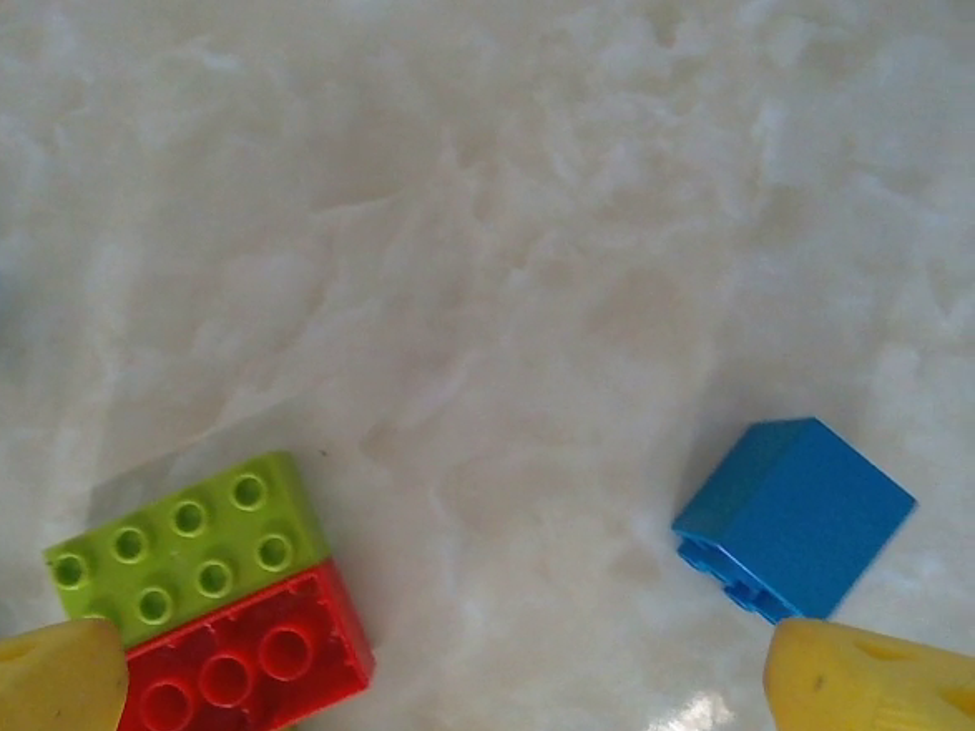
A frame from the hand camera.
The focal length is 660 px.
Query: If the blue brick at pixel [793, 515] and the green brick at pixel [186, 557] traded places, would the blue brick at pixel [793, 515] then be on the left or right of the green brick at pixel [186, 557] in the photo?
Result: left
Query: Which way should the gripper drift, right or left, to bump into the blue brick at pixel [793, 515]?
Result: right
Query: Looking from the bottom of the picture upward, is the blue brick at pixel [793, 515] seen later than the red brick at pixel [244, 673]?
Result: yes
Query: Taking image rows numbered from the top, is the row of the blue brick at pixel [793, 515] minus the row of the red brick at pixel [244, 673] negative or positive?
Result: negative
